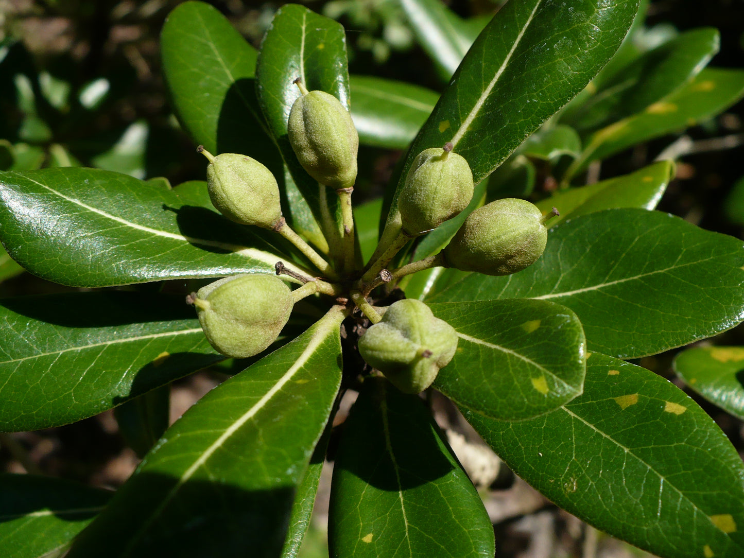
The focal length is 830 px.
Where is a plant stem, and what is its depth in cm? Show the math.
Pixel: (347, 228)
Opposite edges: (345, 188), (350, 271)
Apparent span = sqrt((350 - 345)**2 + (271 - 188)**2) = 83 px
Real span ~ 1.4 cm
Distance from the camera = focal length * real span / apparent span = 830 * 1.4 / 83 = 14.0 cm
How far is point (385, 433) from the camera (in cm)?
14.6
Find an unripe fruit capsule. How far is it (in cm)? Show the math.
Pixel: (324, 138)
Opposite edges: (297, 80), (343, 187)
Apparent span = sqrt((343 - 297)**2 + (187 - 80)**2) = 116 px
Real span ~ 1.8 cm
Distance from the camera = focal length * real span / apparent span = 830 * 1.8 / 116 = 12.9 cm
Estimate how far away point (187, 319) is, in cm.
15.0
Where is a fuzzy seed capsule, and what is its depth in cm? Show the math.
Pixel: (498, 239)
Opposite edges: (444, 260), (544, 220)
Apparent span = sqrt((544 - 444)**2 + (260 - 220)**2) = 108 px
Real span ~ 1.6 cm
Distance from the camera = focal length * real span / apparent span = 830 * 1.6 / 108 = 12.3 cm
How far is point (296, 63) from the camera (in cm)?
15.4
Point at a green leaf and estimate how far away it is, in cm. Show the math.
Pixel: (316, 71)
Opposite edges: (300, 6), (327, 233)
Apparent span = sqrt((327 - 300)**2 + (233 - 6)**2) = 229 px
Real span ~ 4.2 cm
Distance from the camera = focal length * real span / apparent span = 830 * 4.2 / 229 = 15.2 cm
